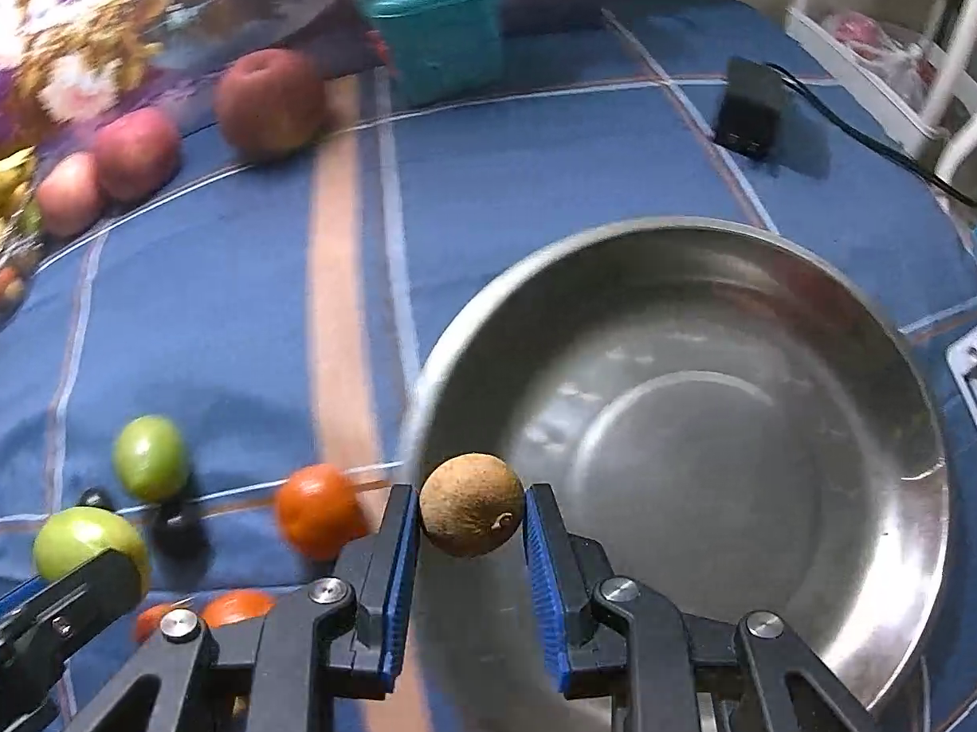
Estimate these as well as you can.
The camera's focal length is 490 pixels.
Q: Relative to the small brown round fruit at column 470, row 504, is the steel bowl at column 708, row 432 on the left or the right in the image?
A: Right.
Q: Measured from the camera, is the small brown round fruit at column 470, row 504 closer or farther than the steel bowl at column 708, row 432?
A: Closer.
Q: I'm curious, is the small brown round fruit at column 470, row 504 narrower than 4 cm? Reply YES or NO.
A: YES.
